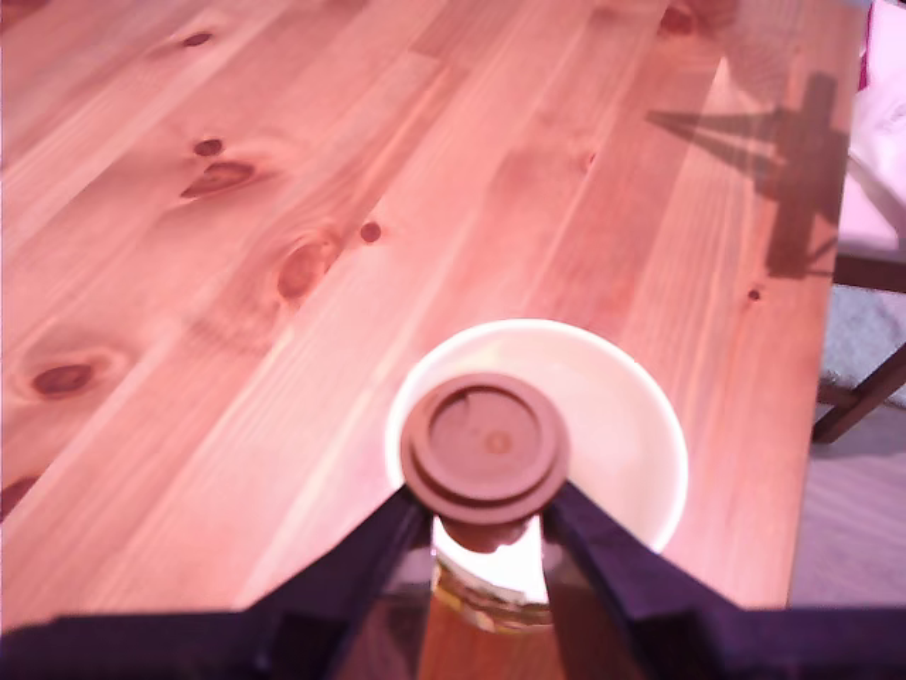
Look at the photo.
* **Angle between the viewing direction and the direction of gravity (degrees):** 34 deg
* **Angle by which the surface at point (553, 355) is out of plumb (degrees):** 12 deg
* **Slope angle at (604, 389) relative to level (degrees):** 76 deg
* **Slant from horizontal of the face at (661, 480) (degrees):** 69 deg
